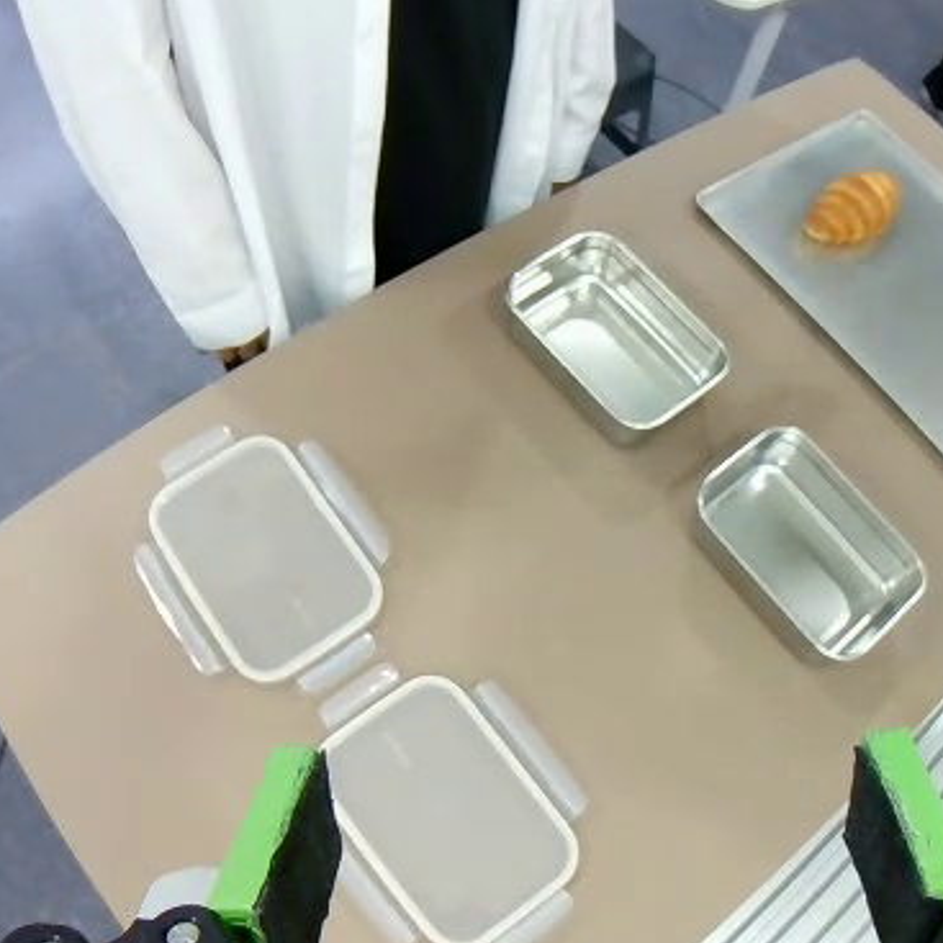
On which side should I place a label so it stays clear of the golden croissant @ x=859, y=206, right or left? left
Which of the golden croissant or the metal loaf pan @ x=831, y=574 would leave less free room in a box after being packed? the metal loaf pan
Suppose the right arm holds the metal loaf pan @ x=831, y=574 and the left arm holds the golden croissant, each across its width. Which arm has its fingers closer together, left arm or right arm? left arm
